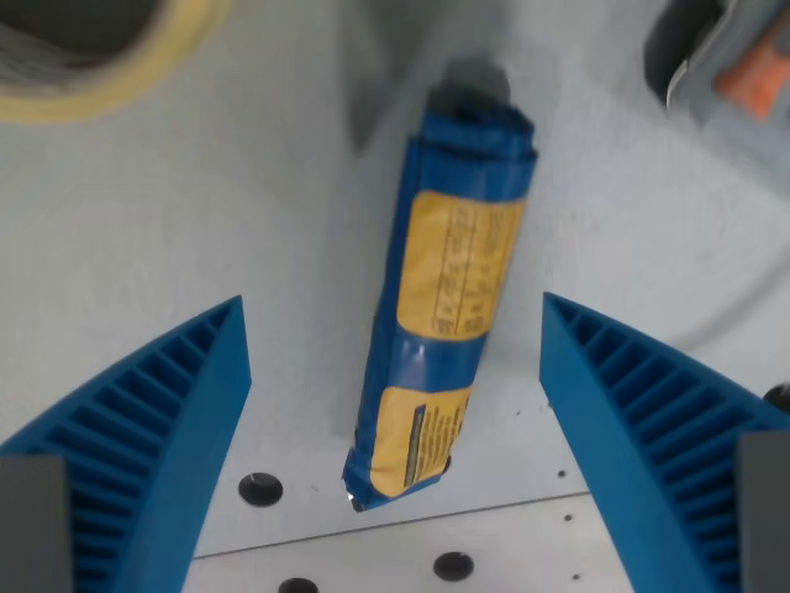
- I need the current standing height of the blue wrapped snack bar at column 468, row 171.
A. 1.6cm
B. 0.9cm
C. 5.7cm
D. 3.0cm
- D
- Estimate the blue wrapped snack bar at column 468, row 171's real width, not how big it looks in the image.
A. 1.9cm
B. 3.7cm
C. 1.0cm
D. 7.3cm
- B
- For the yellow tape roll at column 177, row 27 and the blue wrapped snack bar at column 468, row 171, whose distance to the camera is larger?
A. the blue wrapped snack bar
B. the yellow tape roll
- A
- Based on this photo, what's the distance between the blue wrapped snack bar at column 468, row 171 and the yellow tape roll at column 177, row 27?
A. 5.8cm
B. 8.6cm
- B
